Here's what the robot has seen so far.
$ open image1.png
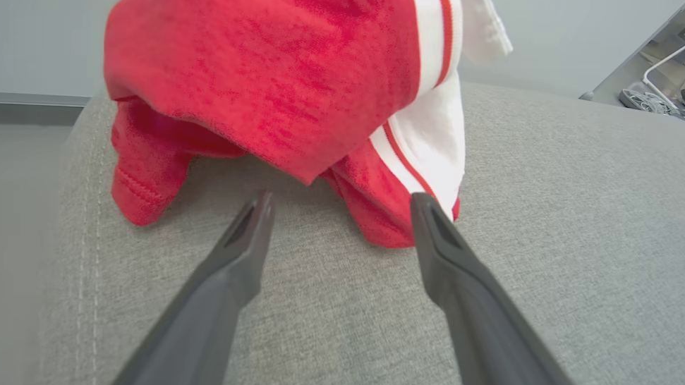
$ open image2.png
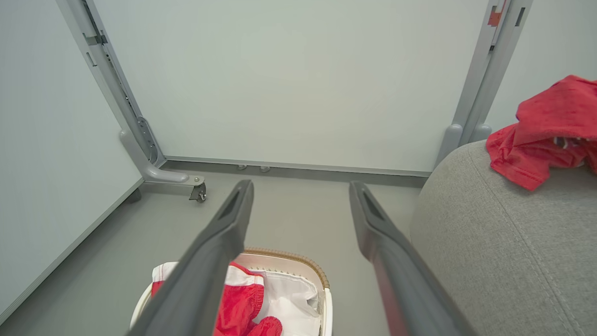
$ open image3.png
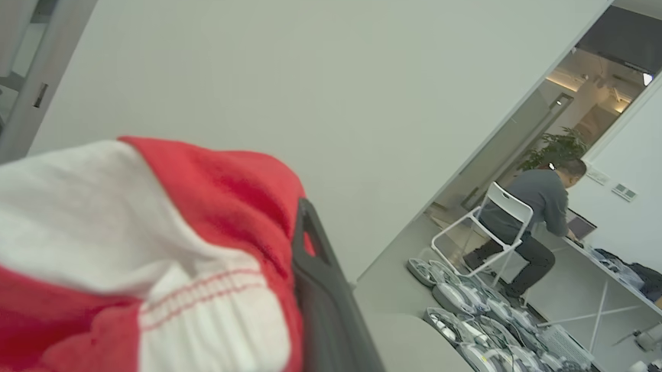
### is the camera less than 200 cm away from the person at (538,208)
Nope.

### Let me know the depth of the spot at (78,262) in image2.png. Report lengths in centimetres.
It's 63.0 cm away.

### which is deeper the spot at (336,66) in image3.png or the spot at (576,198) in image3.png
The spot at (576,198) in image3.png is farther.

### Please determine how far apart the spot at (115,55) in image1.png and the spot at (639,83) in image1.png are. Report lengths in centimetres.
That's roughly 278.5 cm.

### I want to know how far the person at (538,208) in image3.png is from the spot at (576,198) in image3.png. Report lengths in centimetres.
Estimated: 64.5 cm.

